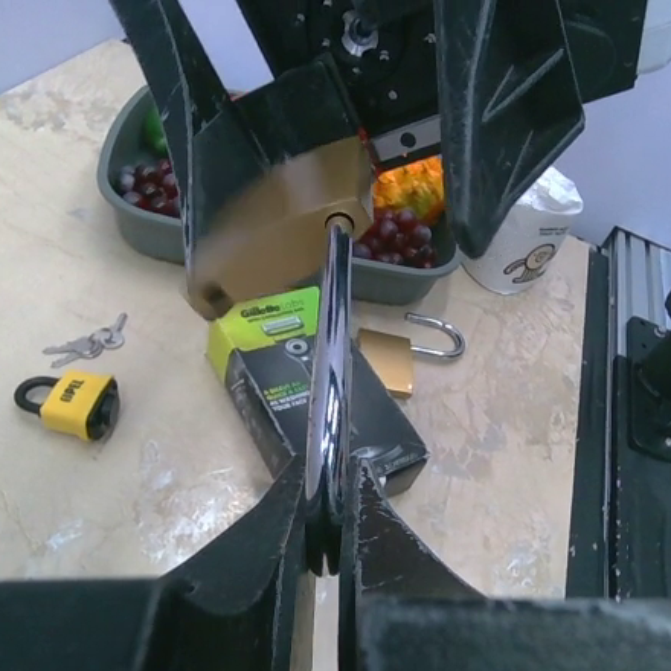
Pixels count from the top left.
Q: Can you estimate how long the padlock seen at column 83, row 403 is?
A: 73 millimetres.
